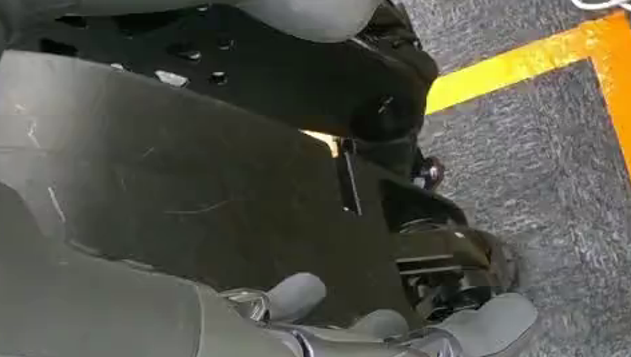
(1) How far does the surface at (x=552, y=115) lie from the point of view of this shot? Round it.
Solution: 0.76 metres
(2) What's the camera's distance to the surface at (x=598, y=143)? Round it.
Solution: 0.71 metres
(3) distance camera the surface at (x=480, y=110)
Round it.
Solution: 0.82 metres
